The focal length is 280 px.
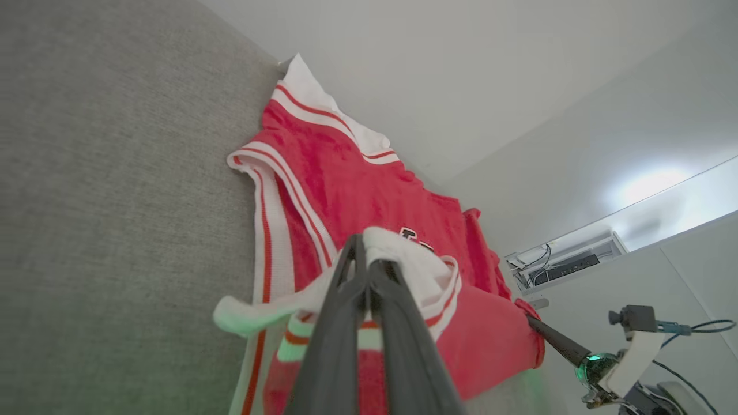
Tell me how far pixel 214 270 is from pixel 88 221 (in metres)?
0.053

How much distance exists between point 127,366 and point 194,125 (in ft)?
0.426

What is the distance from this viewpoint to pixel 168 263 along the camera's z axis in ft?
0.405

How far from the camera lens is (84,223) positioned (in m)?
0.110

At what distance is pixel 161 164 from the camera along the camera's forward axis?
14.4cm

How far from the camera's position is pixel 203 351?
11.6 cm

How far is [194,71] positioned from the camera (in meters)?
0.197

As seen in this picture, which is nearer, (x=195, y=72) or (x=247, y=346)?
(x=247, y=346)

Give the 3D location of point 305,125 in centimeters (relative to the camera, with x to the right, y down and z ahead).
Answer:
(-5.5, -6.4, 25.2)

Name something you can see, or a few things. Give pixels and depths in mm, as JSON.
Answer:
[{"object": "pale wall", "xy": [461, 69], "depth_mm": 522}]

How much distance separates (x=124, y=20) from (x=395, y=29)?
1.220 feet

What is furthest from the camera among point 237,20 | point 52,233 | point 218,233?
point 237,20

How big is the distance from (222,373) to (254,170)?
0.372ft

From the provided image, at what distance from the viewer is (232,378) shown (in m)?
0.119

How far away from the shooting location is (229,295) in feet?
0.442

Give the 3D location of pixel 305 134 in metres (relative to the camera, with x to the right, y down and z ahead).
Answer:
(-0.054, -0.056, 0.247)

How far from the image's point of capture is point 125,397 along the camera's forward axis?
94mm

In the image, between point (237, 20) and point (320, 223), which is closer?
point (320, 223)
